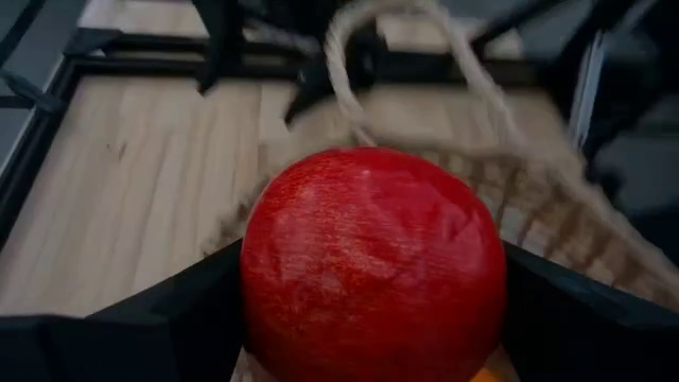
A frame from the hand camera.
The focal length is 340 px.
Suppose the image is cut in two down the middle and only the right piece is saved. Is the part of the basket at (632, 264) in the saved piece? yes
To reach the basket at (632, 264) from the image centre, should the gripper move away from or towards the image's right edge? towards
